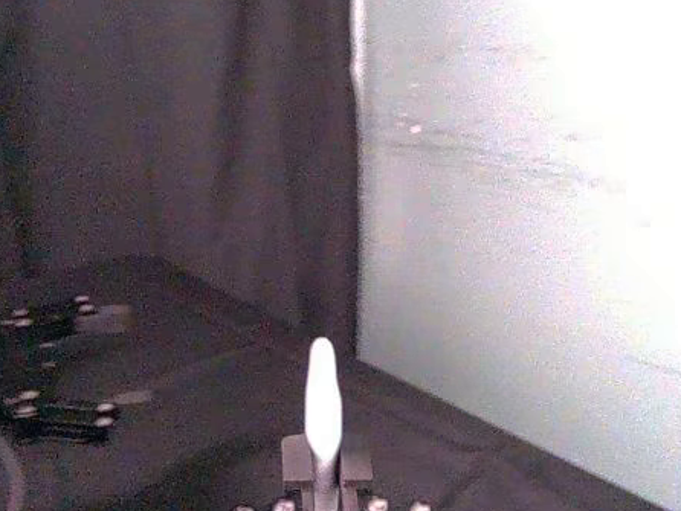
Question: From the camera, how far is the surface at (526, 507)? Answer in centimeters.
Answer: 42.2 centimeters

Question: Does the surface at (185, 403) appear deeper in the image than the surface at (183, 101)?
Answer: No

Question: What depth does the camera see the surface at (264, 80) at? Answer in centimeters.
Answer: 85.8 centimeters

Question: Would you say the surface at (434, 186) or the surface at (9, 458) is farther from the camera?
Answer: The surface at (434, 186)

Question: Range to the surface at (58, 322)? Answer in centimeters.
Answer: 39.0 centimeters

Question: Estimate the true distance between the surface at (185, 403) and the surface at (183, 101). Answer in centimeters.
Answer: 46.9 centimeters

